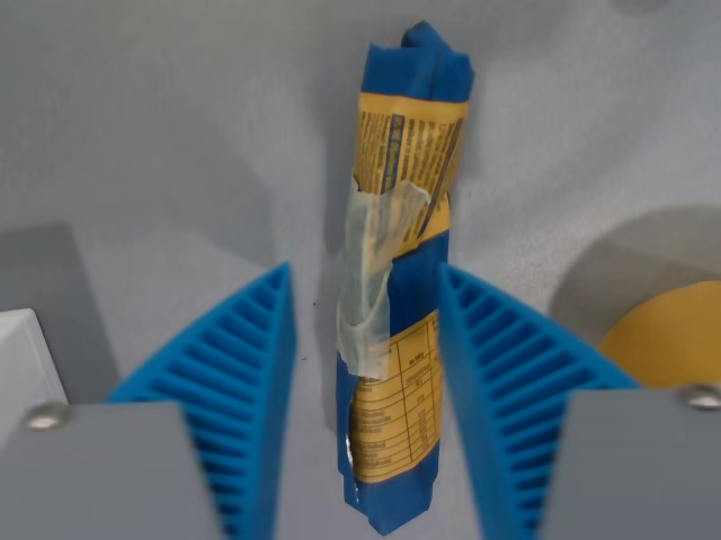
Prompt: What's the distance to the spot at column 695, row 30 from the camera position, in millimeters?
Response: 197 mm

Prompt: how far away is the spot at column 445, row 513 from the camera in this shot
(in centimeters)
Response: 26.2 cm

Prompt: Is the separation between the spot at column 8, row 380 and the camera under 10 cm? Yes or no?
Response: no

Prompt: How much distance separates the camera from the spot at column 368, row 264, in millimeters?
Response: 185 mm

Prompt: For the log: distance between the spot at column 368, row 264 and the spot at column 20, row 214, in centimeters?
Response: 11.5 cm

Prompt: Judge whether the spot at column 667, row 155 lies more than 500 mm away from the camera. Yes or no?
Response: no

